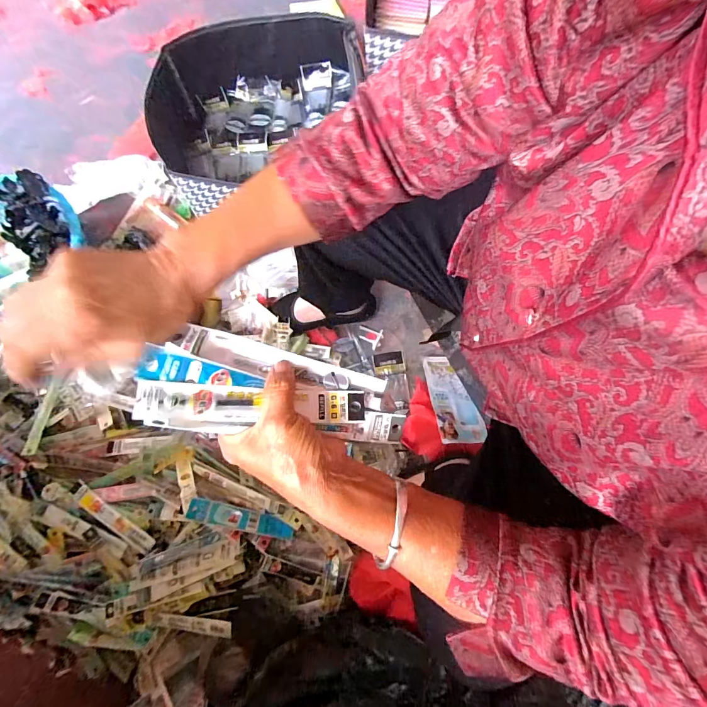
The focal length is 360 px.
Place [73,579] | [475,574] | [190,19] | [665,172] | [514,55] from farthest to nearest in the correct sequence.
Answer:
1. [190,19]
2. [73,579]
3. [475,574]
4. [514,55]
5. [665,172]

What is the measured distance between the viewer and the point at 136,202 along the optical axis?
31.89 inches

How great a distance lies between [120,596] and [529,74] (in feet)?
2.816

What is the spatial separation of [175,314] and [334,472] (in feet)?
0.507

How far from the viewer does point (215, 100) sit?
0.803 meters

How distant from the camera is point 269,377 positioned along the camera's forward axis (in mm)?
268

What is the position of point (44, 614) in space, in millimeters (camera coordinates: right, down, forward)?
(-517, 437, 603)

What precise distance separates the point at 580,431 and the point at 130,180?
39.08 inches

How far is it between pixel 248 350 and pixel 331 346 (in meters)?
0.464

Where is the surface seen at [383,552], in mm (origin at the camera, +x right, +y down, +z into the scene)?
(20, 132, 239)

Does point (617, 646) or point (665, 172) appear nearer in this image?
point (665, 172)

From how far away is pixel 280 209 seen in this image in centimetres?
27.3

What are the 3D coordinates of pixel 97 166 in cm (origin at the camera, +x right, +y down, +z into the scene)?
(-57.7, -42.1, 81.1)

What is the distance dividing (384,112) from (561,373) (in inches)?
8.13

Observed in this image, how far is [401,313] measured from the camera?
0.761m

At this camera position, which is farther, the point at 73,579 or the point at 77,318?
the point at 73,579

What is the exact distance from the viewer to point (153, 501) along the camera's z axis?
633mm

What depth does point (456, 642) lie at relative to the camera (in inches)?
8.94

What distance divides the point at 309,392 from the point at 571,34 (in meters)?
0.244

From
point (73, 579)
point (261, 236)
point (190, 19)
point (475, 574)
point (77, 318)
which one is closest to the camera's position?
point (77, 318)

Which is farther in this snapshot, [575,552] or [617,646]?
[575,552]

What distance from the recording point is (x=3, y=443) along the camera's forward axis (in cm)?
68.1

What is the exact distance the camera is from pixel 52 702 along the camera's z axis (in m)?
0.596
